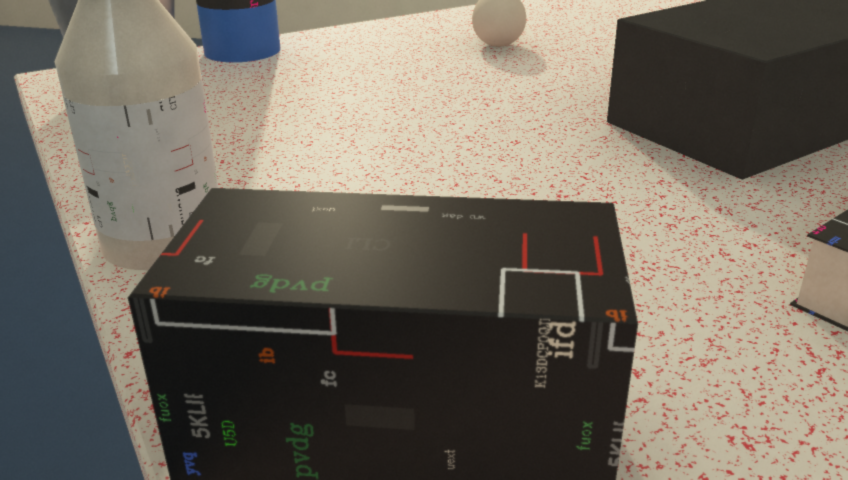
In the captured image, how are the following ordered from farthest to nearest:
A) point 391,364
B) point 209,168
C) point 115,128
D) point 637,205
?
point 637,205
point 209,168
point 115,128
point 391,364

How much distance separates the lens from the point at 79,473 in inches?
51.40

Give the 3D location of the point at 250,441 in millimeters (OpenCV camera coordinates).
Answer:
(-49, 57, 228)

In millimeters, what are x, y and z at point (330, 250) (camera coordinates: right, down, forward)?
(-26, 3, 225)

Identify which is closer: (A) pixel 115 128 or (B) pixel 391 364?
(B) pixel 391 364

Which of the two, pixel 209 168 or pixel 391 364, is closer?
pixel 391 364

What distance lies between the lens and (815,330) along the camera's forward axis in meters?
0.313

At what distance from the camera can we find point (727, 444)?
0.261 metres

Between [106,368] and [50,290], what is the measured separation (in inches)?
13.74

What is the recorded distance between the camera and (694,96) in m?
0.439

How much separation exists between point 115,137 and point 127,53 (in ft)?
0.113

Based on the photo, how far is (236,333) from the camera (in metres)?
0.210

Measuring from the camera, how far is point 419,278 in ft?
0.696

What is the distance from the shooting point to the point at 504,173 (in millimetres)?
440

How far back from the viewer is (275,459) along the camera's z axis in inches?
9.09

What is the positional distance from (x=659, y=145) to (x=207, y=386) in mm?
332

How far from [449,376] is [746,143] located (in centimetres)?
27.8
